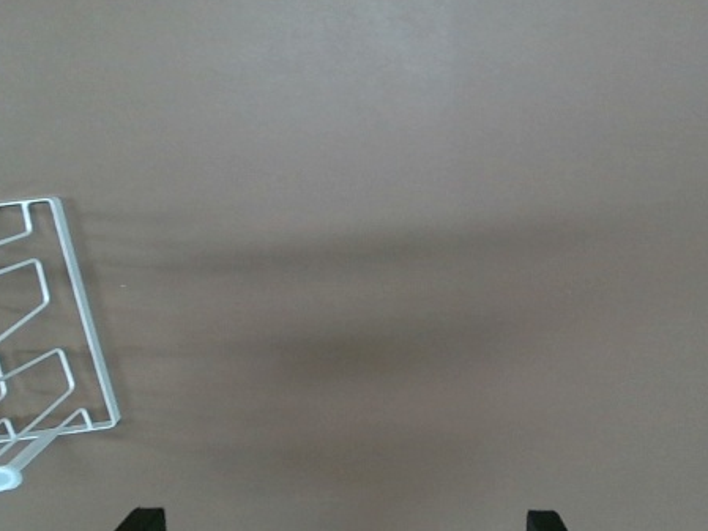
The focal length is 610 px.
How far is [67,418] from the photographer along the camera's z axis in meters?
0.626

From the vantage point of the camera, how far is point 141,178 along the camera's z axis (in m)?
0.565

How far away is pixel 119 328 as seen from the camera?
1.969 ft

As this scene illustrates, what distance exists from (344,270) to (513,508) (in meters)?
0.311

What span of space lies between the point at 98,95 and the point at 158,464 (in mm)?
364

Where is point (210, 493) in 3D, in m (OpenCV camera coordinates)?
(-0.150, 0.239, 0.638)

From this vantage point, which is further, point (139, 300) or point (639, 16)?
point (139, 300)

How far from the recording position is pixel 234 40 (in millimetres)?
532

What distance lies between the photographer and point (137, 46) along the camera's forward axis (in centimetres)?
53.8

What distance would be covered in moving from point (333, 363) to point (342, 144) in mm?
209

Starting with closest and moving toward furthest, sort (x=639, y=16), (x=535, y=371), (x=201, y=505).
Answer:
(x=639, y=16)
(x=535, y=371)
(x=201, y=505)

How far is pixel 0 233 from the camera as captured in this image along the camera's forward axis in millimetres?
585

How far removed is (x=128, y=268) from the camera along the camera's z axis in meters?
0.585

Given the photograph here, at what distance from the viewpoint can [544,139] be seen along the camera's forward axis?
1.760 feet

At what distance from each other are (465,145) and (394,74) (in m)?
0.087

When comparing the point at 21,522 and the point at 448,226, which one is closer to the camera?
the point at 448,226

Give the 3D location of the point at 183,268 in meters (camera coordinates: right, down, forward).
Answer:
(-0.159, 0.003, 0.582)

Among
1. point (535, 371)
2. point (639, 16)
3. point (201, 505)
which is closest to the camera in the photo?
point (639, 16)

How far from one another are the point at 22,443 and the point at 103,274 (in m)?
0.206

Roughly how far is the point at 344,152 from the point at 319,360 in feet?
0.657

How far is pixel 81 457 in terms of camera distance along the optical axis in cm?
63.5

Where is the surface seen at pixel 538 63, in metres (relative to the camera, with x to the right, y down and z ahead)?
(0.159, -0.173, 0.522)
